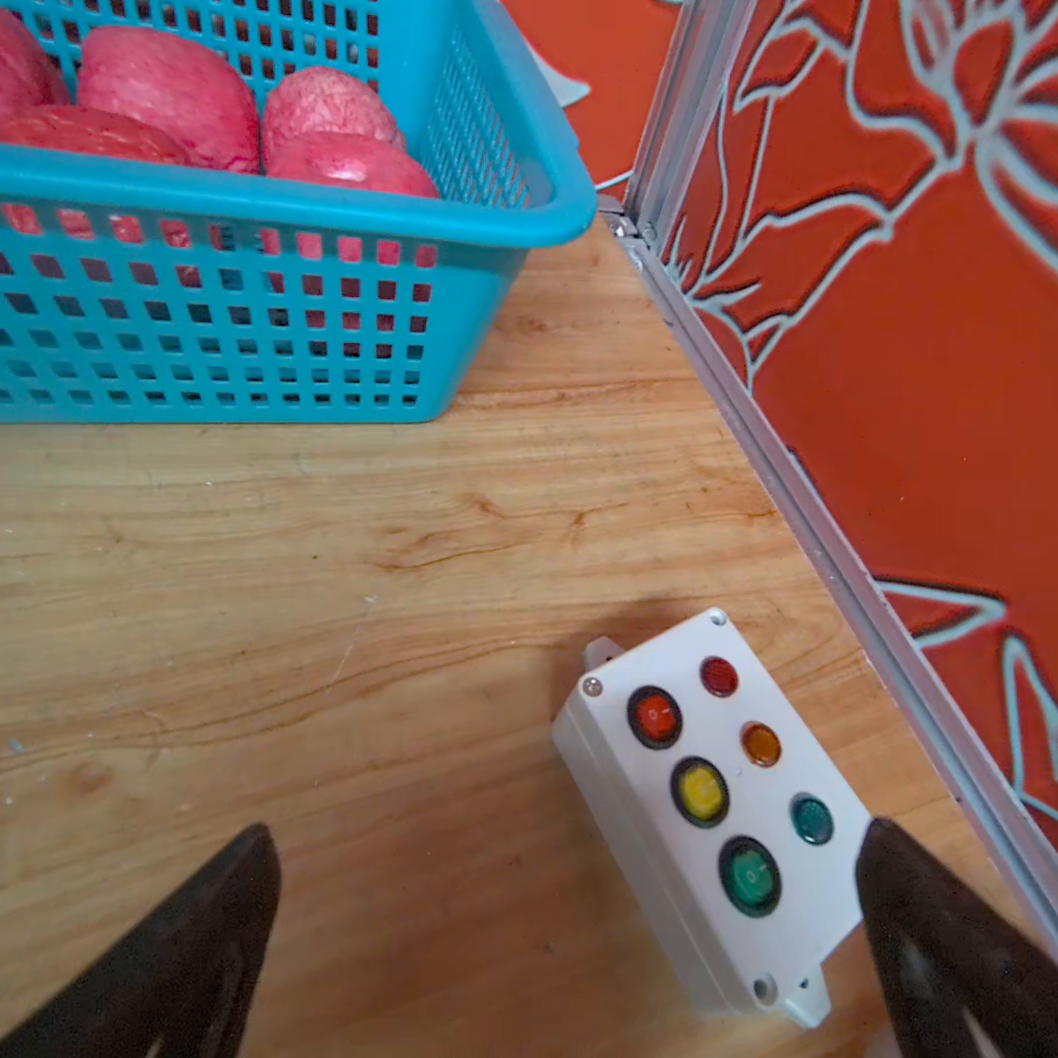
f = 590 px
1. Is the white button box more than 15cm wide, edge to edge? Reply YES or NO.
NO
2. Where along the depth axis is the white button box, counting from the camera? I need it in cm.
15.6cm
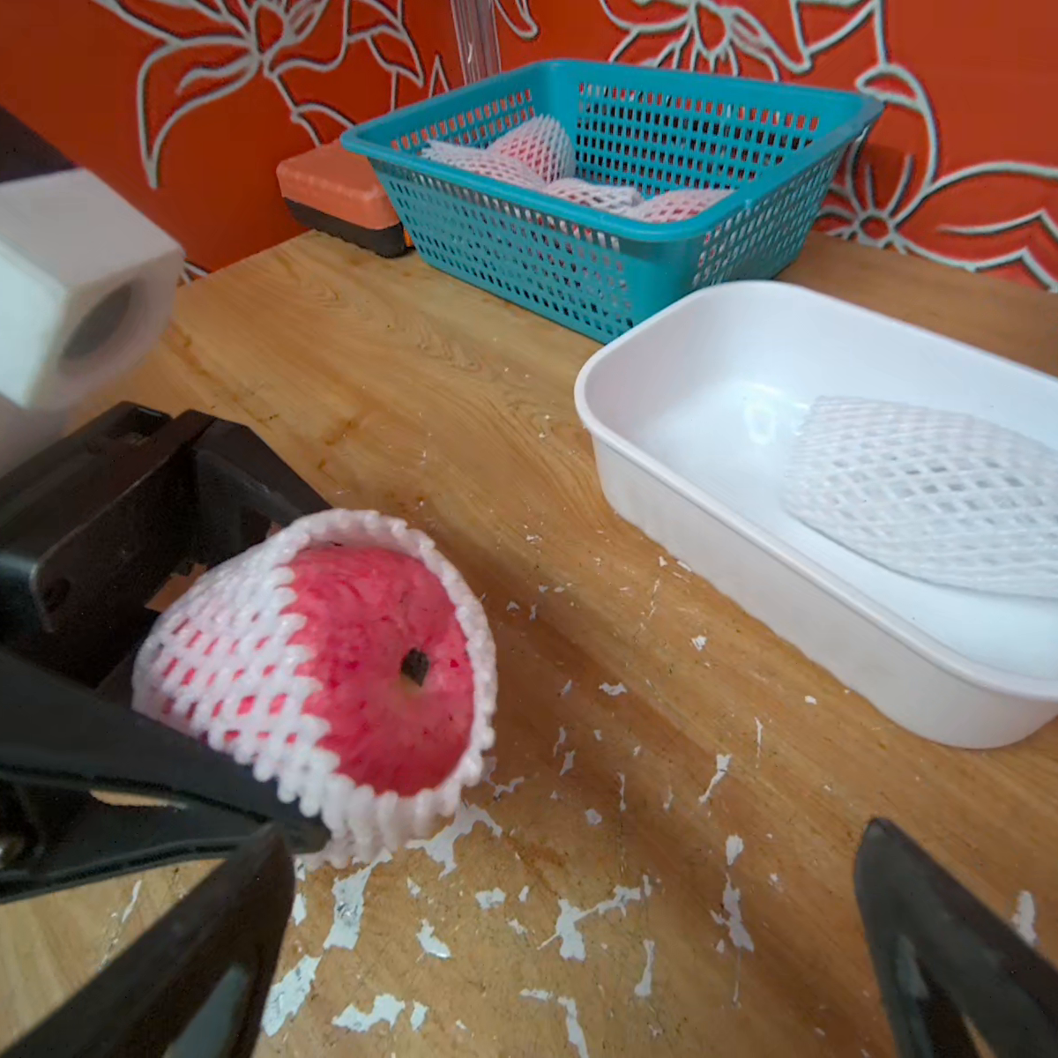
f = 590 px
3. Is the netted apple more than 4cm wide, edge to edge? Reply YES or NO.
YES
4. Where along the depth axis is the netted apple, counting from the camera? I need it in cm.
13.9cm
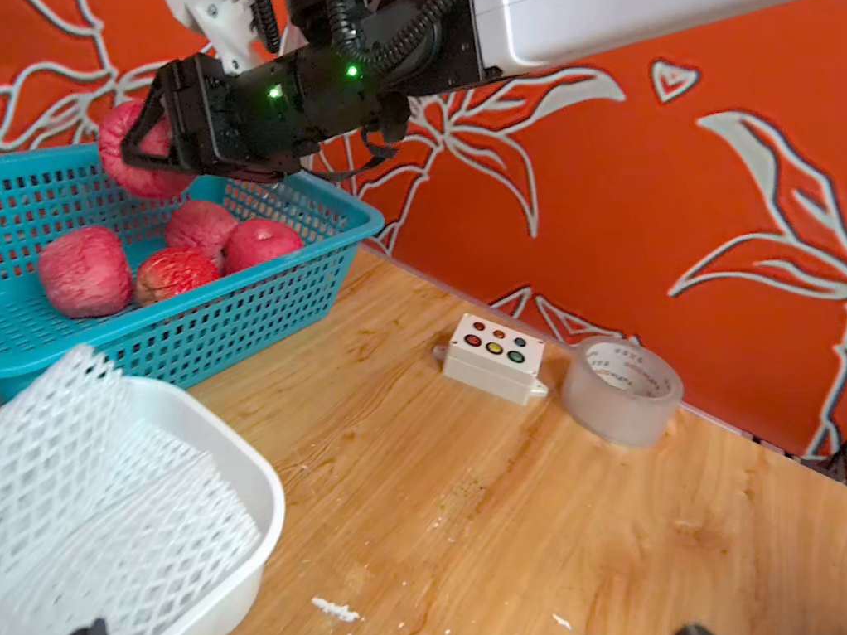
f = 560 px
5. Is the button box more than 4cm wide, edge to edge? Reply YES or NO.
YES
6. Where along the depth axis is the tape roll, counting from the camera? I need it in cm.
46.8cm
